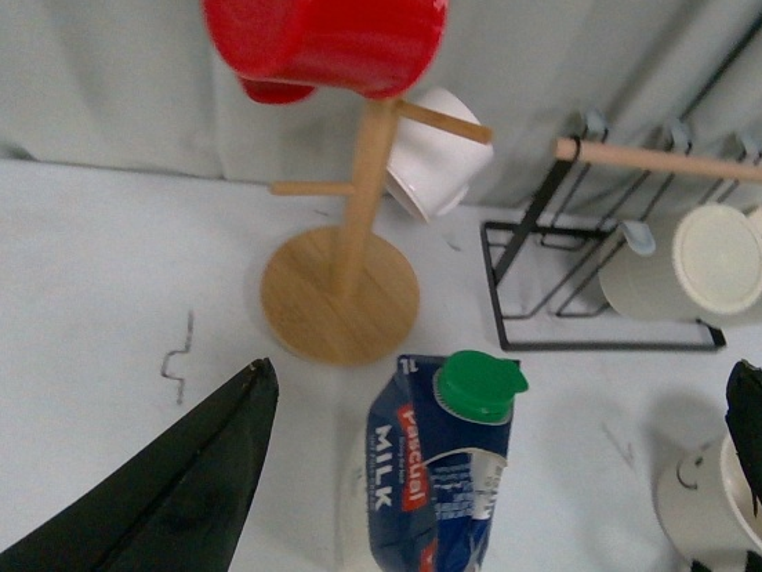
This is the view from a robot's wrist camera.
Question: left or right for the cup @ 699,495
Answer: right

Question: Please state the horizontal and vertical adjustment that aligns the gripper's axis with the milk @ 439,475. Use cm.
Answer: left 0.9 cm and down 9.7 cm

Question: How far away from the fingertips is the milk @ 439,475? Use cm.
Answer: 11.0 cm

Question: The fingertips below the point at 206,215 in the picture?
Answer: yes

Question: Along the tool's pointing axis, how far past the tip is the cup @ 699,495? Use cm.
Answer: 15.9 cm

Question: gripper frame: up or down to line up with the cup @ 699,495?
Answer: down

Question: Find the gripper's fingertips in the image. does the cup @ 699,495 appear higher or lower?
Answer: lower

